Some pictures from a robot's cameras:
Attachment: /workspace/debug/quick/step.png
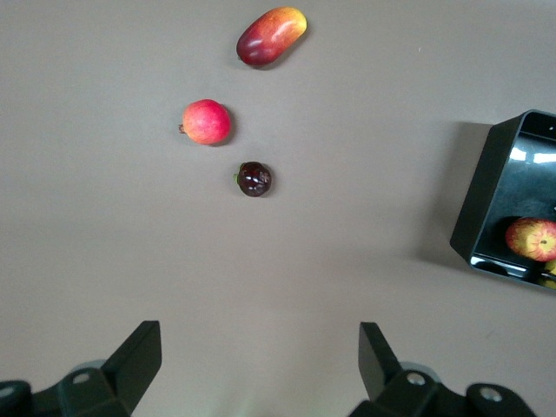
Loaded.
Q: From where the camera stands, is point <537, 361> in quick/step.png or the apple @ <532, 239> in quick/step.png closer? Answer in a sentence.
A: The apple @ <532, 239> in quick/step.png is nearer.
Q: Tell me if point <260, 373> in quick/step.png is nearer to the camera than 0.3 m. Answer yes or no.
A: no
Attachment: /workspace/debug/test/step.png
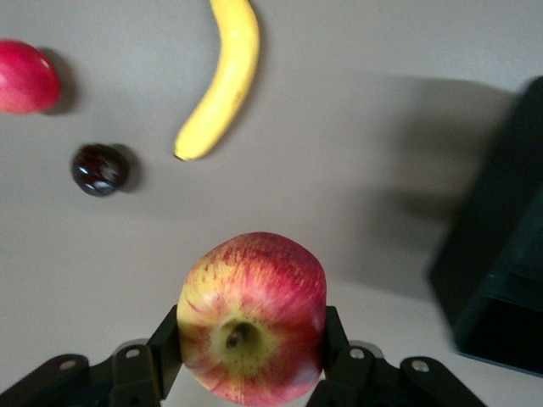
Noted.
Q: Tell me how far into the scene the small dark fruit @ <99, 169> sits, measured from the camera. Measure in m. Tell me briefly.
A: 0.362 m or so.
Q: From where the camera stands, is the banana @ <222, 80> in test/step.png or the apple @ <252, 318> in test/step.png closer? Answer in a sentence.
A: The nearer one is the apple.
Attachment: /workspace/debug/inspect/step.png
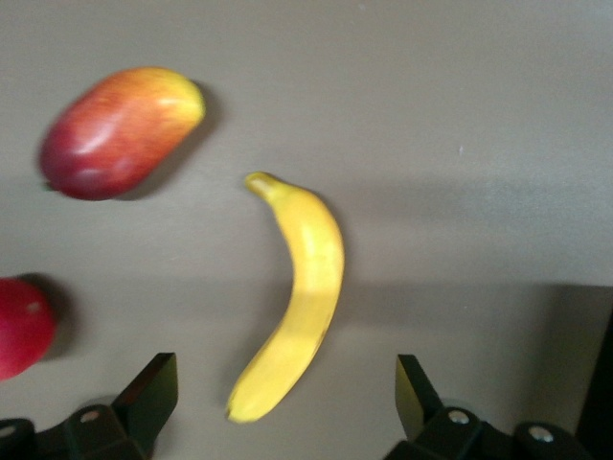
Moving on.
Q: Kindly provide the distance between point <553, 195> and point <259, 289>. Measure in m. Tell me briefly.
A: 0.241 m
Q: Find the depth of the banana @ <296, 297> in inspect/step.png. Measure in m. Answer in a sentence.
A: I'd estimate 0.259 m.
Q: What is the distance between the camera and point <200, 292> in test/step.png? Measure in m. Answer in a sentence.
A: Its depth is about 0.126 m.
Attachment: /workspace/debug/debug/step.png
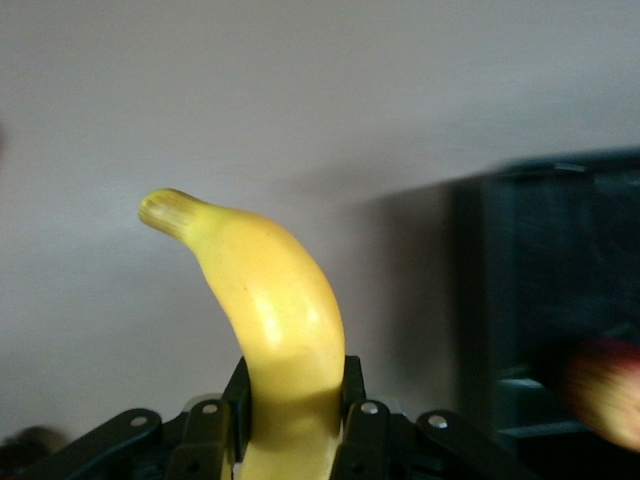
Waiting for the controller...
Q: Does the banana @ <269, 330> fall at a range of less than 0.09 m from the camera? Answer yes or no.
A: no
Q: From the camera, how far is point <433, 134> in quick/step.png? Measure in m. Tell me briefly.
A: 0.577 m from the camera.
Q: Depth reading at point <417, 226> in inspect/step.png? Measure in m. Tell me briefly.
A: Around 0.290 m.
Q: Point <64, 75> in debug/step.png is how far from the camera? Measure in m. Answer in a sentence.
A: Its depth is about 0.280 m.
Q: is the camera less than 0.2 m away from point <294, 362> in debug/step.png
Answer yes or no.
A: yes
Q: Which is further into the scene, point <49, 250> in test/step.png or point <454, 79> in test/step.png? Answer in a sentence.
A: I think point <49, 250> in test/step.png.
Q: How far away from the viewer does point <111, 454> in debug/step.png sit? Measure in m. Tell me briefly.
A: 0.096 m from the camera.
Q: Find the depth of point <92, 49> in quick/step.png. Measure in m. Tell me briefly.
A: Depth: 0.612 m.
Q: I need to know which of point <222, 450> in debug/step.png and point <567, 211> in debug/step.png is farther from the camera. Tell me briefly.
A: Point <567, 211> in debug/step.png, by depth.
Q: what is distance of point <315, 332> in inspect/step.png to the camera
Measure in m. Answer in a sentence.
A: It's roughly 0.258 m from the lens.
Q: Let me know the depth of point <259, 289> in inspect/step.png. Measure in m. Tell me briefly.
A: Maybe 0.298 m.
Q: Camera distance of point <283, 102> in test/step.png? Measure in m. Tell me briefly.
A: About 0.368 m.
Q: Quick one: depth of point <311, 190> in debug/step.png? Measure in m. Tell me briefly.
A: Estimated at 0.297 m.
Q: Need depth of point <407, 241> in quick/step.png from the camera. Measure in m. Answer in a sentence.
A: It's about 0.609 m away.
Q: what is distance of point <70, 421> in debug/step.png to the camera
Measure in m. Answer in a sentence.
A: It's about 0.323 m away.
